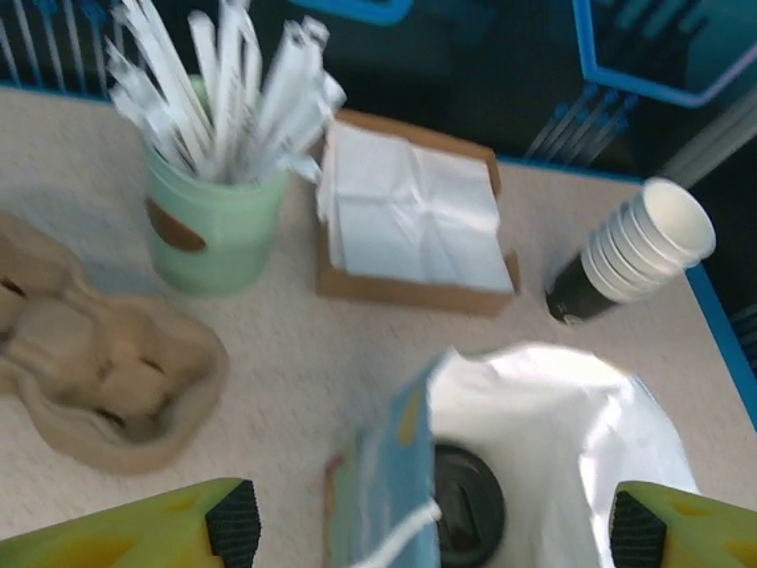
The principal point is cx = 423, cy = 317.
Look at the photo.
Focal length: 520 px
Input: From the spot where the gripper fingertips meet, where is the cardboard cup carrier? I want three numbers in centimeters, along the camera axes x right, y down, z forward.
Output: (-22.7, -0.5, 27.0)
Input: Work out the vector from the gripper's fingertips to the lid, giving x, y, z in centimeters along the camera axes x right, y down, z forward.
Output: (2.8, 9.2, 24.4)
